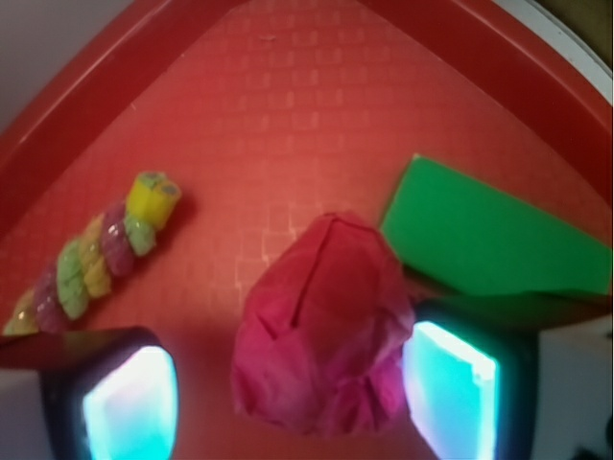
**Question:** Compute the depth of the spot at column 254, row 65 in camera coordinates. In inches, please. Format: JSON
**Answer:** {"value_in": 4.4}

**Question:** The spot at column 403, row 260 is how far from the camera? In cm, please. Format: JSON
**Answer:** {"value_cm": 8.1}

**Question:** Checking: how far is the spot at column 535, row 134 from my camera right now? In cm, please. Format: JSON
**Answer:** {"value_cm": 9.6}

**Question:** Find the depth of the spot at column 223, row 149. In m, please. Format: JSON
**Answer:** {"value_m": 0.106}

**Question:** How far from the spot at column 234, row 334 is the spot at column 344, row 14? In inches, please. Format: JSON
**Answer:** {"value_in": 4.6}

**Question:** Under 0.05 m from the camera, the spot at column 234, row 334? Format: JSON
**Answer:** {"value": false}

